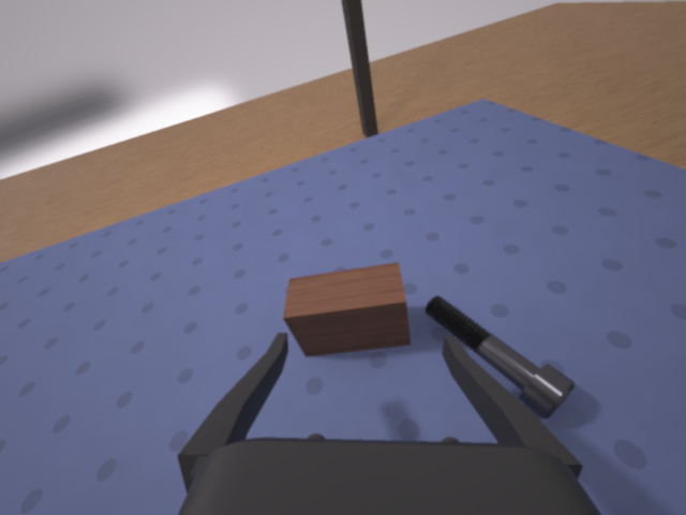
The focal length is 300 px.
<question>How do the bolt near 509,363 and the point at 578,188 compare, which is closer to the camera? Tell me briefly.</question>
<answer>Closer: the bolt near 509,363</answer>
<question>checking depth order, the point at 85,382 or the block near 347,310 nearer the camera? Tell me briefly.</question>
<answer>Going with the block near 347,310.</answer>
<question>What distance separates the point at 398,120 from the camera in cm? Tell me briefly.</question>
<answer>It's about 245.3 centimetres away.</answer>
